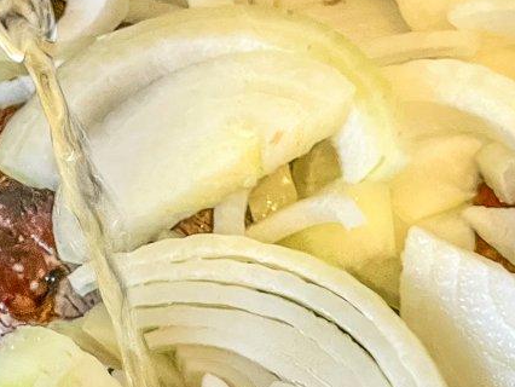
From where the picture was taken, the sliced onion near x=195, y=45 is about 11.0 in away.
